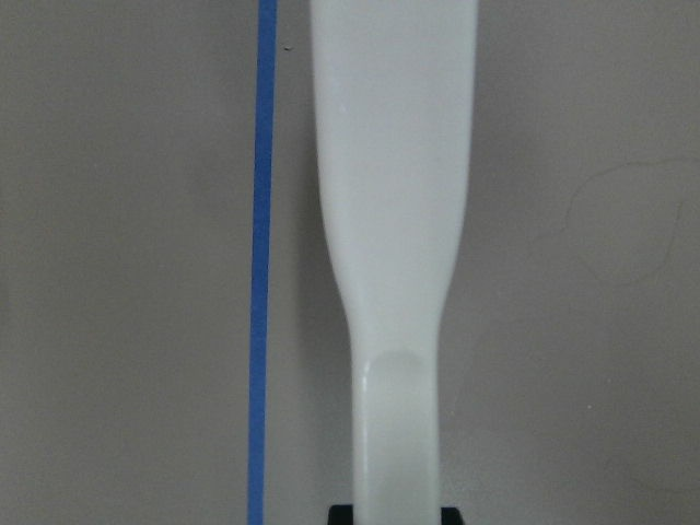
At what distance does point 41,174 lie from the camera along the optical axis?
0.297 meters

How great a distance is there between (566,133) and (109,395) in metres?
0.312

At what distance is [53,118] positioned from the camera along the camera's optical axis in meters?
0.292

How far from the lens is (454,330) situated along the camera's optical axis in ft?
0.978

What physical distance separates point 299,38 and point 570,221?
0.599 ft

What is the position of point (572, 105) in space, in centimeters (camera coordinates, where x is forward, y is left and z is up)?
(27.6, -12.1, 8.5)

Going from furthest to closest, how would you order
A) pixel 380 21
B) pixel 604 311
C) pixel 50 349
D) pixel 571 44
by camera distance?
pixel 50 349 → pixel 604 311 → pixel 571 44 → pixel 380 21

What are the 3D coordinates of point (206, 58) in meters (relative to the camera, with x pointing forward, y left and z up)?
(0.282, 0.081, 0.113)

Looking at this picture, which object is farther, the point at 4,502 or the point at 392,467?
the point at 4,502

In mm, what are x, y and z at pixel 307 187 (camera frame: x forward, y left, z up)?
(290, 25, 42)

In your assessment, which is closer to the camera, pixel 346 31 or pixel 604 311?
pixel 346 31

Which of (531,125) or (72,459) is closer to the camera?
(531,125)

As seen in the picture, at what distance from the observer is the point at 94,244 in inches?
11.86

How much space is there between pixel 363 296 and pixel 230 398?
193 mm

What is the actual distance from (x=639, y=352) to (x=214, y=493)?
0.273m

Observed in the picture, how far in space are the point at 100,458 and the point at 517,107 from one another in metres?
0.331

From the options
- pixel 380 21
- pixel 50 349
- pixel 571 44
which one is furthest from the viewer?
pixel 50 349

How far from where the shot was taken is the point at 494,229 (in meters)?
0.288

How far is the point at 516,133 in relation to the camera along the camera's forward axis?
28.0 cm

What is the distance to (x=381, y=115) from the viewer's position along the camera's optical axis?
14.9 cm

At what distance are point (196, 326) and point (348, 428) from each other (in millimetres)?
111

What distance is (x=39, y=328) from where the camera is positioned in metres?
0.311

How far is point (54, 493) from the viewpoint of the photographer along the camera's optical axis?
327 mm
